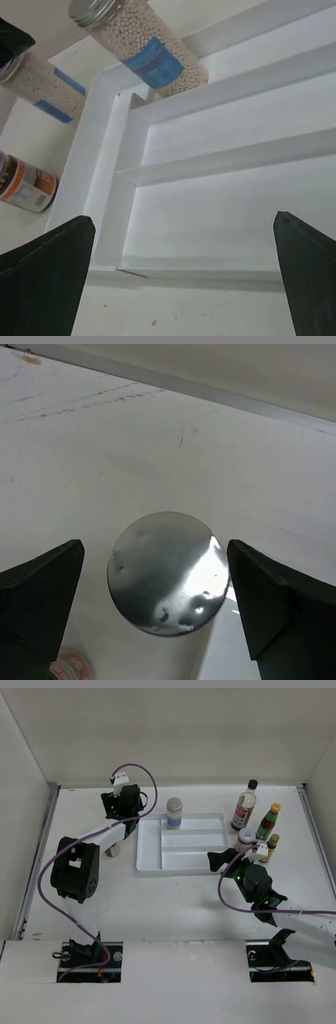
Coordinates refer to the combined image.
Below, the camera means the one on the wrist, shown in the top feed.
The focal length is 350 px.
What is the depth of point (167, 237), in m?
0.34
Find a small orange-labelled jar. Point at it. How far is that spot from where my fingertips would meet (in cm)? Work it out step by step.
Where the fingertips would meet: pixel (182, 221), depth ≈ 14.9 cm
Small orange-labelled jar: pixel (17, 181), depth ≈ 45.3 cm
Ahead = object depth − fingertip depth = 45.3 − 14.9 = 30.4 cm
Right of the fingertips ≈ -22.7 cm
Down from the fingertips ≈ -1.2 cm
Total distance = √(ahead² + right² + down²) = √(30.4² + (-22.7)² + (-1.2)²) = 38.0 cm
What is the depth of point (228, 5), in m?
0.44
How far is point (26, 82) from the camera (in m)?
0.42
